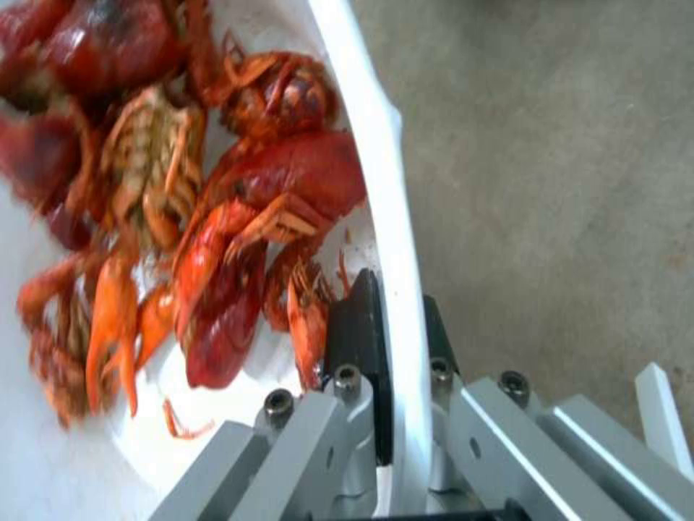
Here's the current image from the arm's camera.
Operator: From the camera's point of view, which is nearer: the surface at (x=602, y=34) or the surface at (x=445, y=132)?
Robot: the surface at (x=602, y=34)
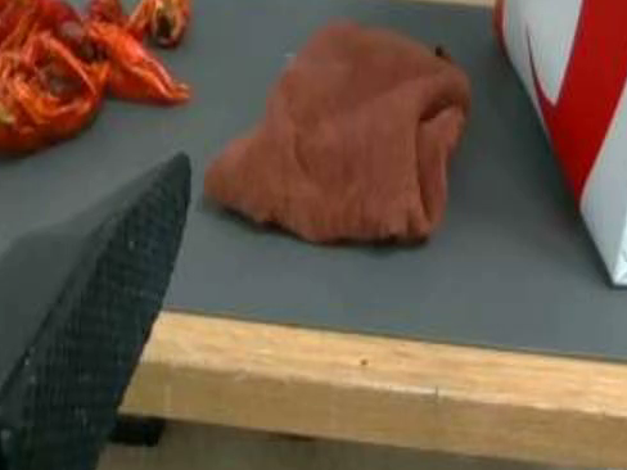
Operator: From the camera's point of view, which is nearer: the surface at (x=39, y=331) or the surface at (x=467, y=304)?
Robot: the surface at (x=39, y=331)
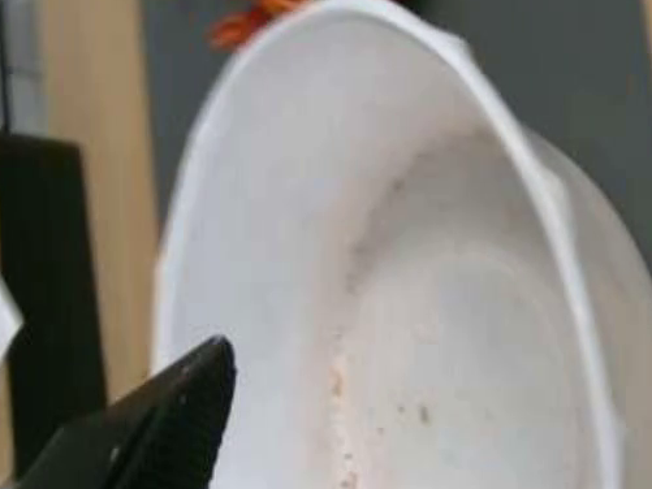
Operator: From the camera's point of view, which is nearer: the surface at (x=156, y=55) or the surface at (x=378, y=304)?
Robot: the surface at (x=378, y=304)
